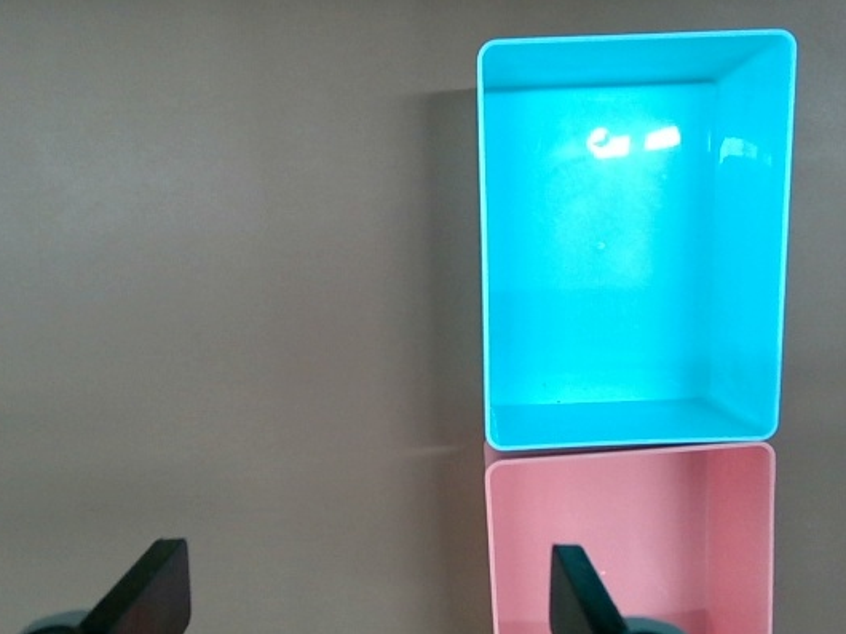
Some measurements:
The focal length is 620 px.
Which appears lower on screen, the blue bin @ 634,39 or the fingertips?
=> the fingertips
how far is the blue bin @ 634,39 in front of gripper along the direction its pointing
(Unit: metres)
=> 0.328 m
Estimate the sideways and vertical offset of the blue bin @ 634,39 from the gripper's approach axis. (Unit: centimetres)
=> 17.9 cm right, then 24.5 cm up
